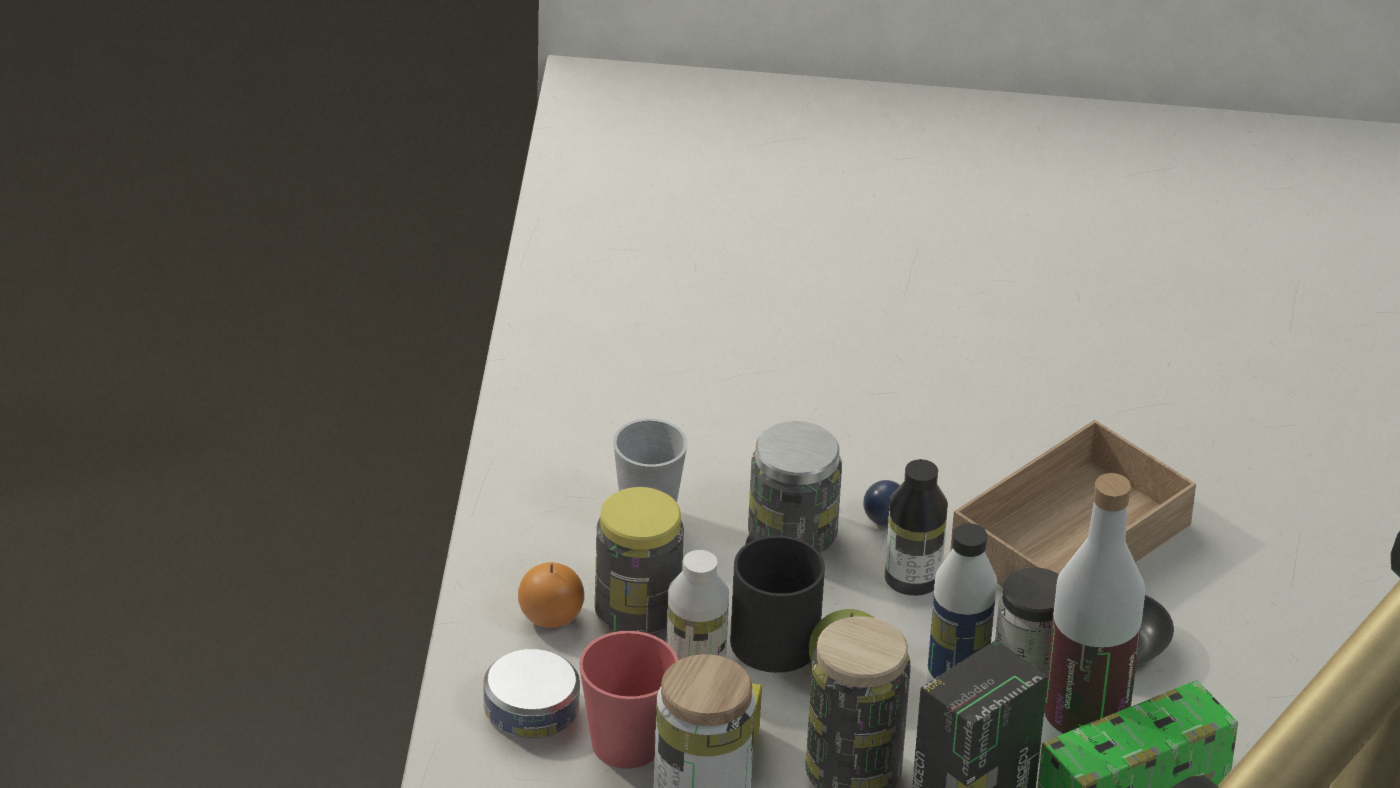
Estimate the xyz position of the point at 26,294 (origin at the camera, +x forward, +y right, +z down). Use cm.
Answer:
(577.3, -81.3, -12.0)

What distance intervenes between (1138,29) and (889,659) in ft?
3.506

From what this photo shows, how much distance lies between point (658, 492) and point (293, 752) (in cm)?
102.9

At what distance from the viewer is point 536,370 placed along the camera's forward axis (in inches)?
180.94

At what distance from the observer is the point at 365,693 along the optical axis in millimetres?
5253

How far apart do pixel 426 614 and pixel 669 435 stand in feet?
3.344

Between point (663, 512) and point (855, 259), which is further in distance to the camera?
point (855, 259)

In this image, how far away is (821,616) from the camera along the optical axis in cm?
428.2

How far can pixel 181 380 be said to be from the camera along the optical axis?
5.658m

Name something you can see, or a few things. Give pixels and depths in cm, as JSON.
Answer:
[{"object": "jar", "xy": [796, 484], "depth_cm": 433.8}]

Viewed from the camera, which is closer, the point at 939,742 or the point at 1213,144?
the point at 939,742

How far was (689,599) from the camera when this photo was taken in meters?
4.215

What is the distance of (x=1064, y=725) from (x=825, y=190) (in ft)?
2.796

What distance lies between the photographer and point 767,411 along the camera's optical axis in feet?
14.961

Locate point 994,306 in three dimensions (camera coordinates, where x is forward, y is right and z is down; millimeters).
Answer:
(4696, 289, -86)

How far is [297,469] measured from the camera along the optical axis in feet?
18.177

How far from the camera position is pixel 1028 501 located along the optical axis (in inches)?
175.83

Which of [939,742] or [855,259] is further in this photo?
[855,259]
